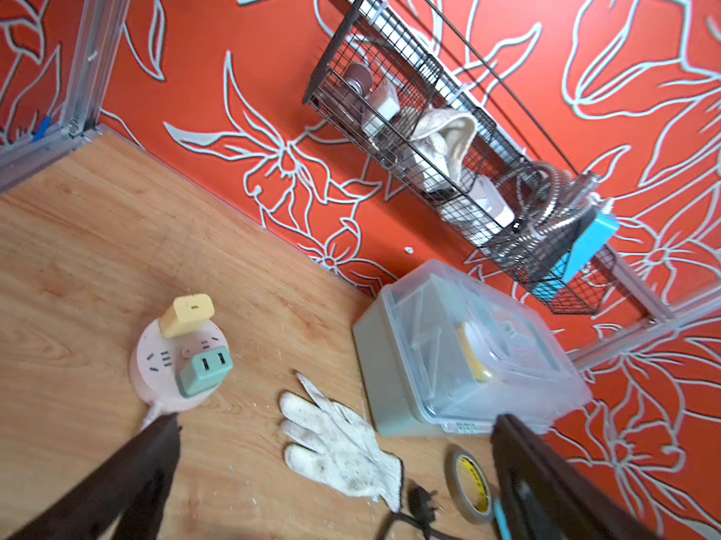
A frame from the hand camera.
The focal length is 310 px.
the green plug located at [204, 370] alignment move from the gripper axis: 12.3 cm left, 14.7 cm down.
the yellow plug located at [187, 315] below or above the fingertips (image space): Above.
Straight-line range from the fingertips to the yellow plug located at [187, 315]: 28.3 cm.
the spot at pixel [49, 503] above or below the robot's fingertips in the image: Below.
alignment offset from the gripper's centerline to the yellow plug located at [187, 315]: 15.1 cm left, 11.8 cm down.
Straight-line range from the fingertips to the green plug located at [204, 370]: 25.1 cm.
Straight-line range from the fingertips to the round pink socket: 30.0 cm.
